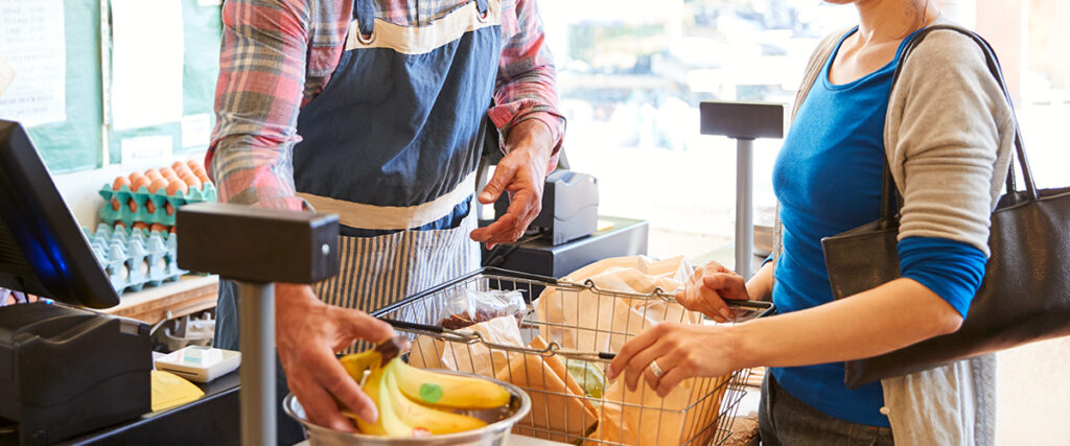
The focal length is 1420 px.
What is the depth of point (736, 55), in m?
4.61
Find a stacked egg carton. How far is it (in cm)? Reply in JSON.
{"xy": [145, 224], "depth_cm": 347.7}
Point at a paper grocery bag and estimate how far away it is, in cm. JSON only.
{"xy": [610, 307], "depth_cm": 207.7}
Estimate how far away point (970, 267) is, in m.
1.76
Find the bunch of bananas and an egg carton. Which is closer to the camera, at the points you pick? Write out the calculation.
Bunch of bananas: at (417, 395), depth ~ 168.5 cm
Egg carton: at (148, 205), depth ~ 347.2 cm
Compare the depths: 168.5 < 347.2
Answer: bunch of bananas
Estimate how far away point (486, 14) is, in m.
2.19
